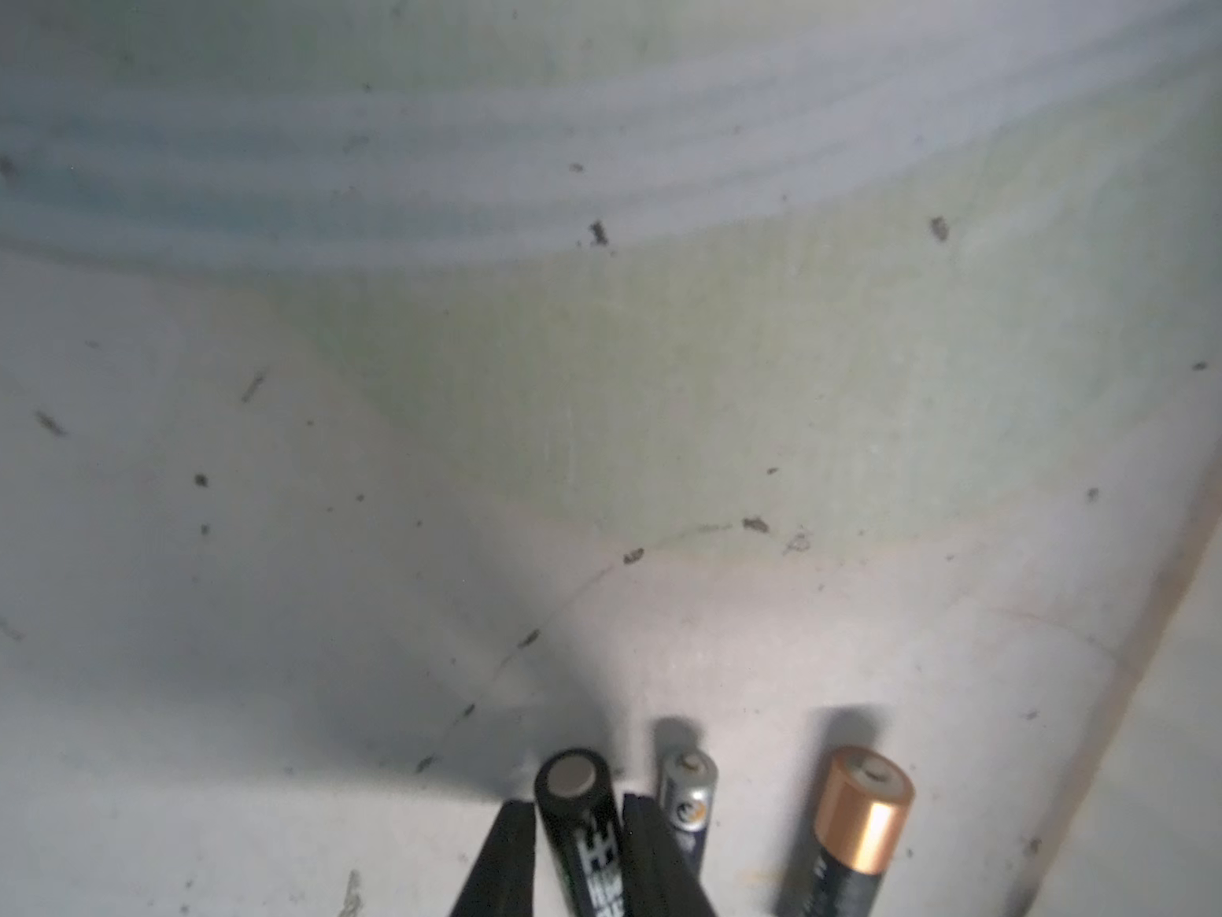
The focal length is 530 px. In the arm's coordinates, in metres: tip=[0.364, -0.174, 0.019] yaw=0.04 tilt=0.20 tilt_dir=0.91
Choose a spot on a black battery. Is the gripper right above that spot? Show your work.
Black battery: at (583, 850)
Where the gripper would land: (578, 804)
Gap right in the picture ≈ 0.000 m
Gap up in the picture ≈ -0.002 m
Picture right, in the arm's axes = (cos(yaw), sin(yaw)) = (cos(0.04), sin(0.04)) = (0.999, 0.040)
Picture up, in the arm's axes = (-sin(yaw), cos(yaw)) = (-0.040, 0.999)
Move = gap right × picture right + gap up × picture up = 0.000 × (0.999, 0.040) + (-0.002) × (-0.040, 0.999) = (0.000, -0.002) m
New position = tip + move = (0.364, -0.174) + (0.000, -0.002) = (0.364, -0.176) m
Length of the move = √(0.000² + (-0.002)²) = 0.002 m
Lined up (within 0.02 m)? 0.002 < 0.02, so yes
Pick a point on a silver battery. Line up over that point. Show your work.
Silver battery: at (688, 796)
Where the gripper would land: (578, 804)
Gap right in the picture ≈ 0.020 m
Gap up in the picture ≈ -0.002 m
Picture right, in the arm's axes = (cos(yaw), sin(yaw)) = (cos(0.04), sin(0.04)) = (0.999, 0.040)
Picture up, in the arm's axes = (-sin(yaw), cos(yaw)) = (-0.040, 0.999)
Move = gap right × picture right + gap up × picture up = 0.020 × (0.999, 0.040) + (-0.002) × (-0.040, 0.999) = (0.020, -0.001) m
New position = tip + move = (0.364, -0.174) + (0.020, -0.001) = (0.384, -0.175) m
Length of the move = √(0.020² + (-0.001)²) = 0.02002 m
Lined up already (within 0.02 m)? 0.02002 ≥ 0.02, so no
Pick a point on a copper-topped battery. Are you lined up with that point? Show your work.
Copper-topped battery: at (861, 817)
Where the gripper would land: (578, 804)
Gap right in the picture ≈ 0.053 m
Gap up in the picture ≈ -0.005 m
Picture right, in the arm's axes = (cos(yaw), sin(yaw)) = (cos(0.04), sin(0.04)) = (0.999, 0.040)
Picture up, in the arm's axes = (-sin(yaw), cos(yaw)) = (-0.040, 0.999)
Move = gap right × picture right + gap up × picture up = 0.053 × (0.999, 0.040) + (-0.005) × (-0.040, 0.999) = (0.053, -0.003) m
New position = tip + move = (0.364, -0.174) + (0.053, -0.003) = (0.417, -0.177) m
Length of the move = √(0.053² + (-0.003)²) = 0.053 m
Lined up (within 0.02 m)? 0.053 ≥ 0.02, so no
